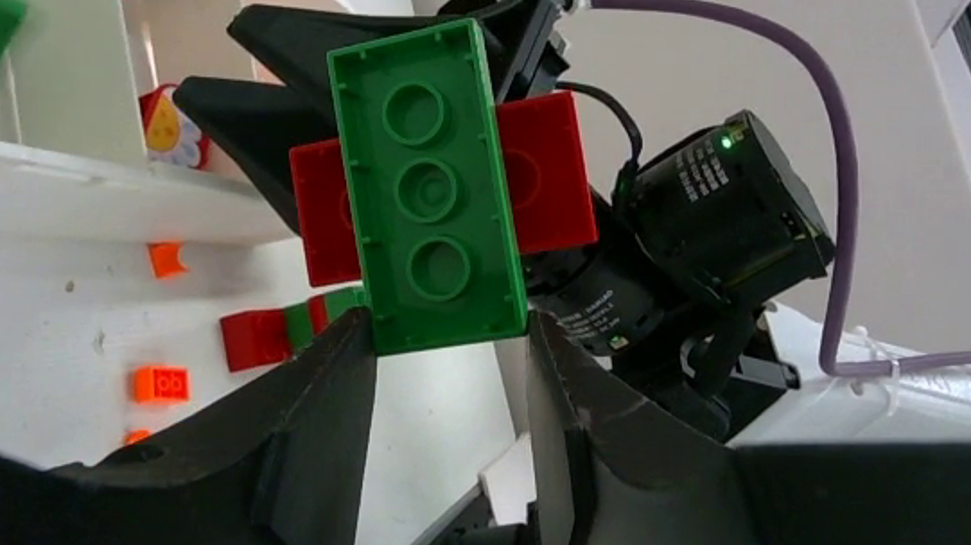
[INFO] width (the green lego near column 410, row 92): 1.3 inches
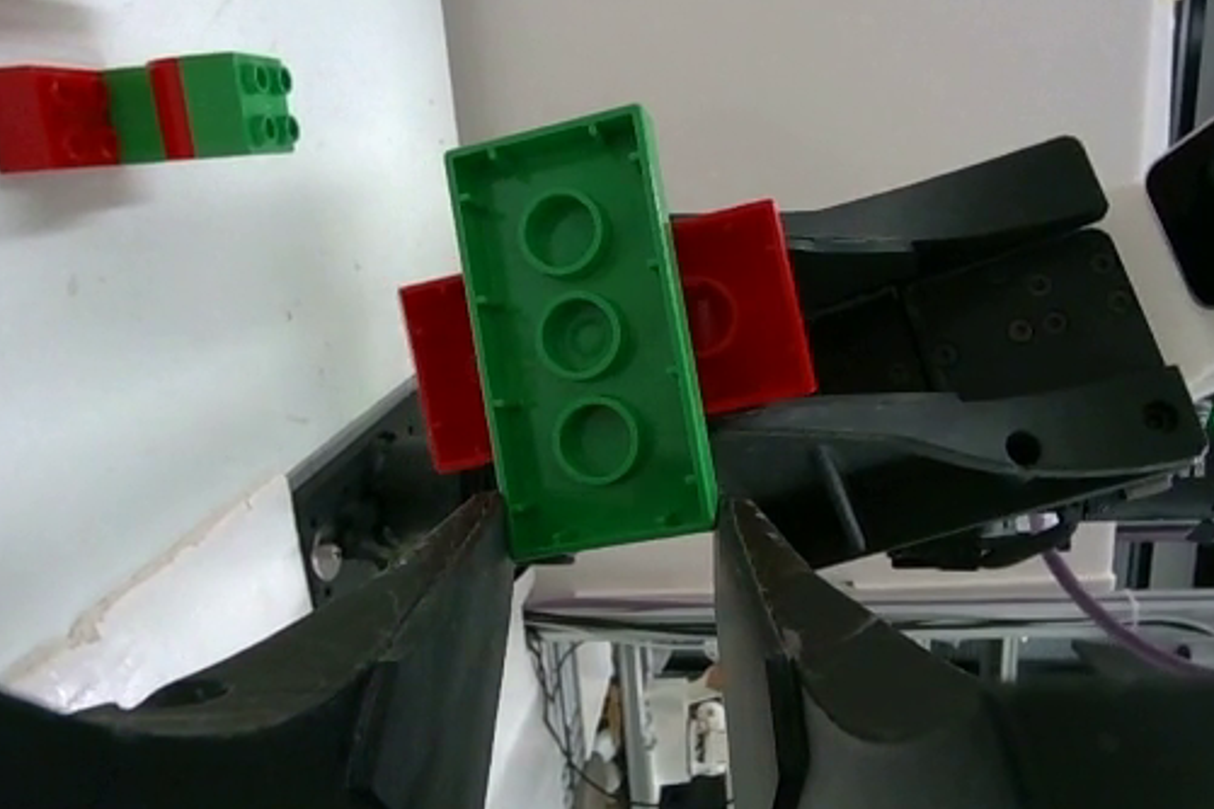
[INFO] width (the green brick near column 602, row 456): 1.3 inches
